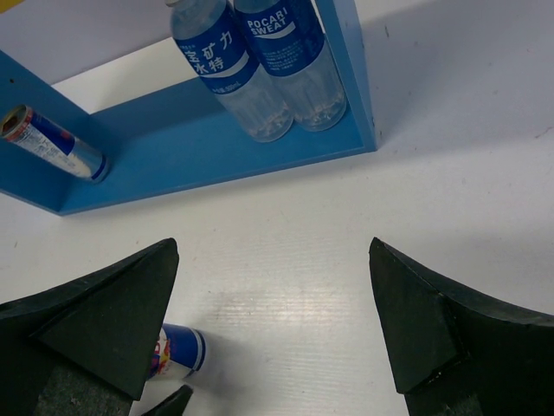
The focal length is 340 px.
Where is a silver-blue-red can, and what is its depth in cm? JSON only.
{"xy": [23, 127], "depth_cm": 42.3}
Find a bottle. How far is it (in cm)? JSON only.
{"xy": [206, 34], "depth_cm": 29.0}
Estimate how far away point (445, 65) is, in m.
0.385
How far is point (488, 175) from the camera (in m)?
0.319
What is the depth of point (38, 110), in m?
0.534
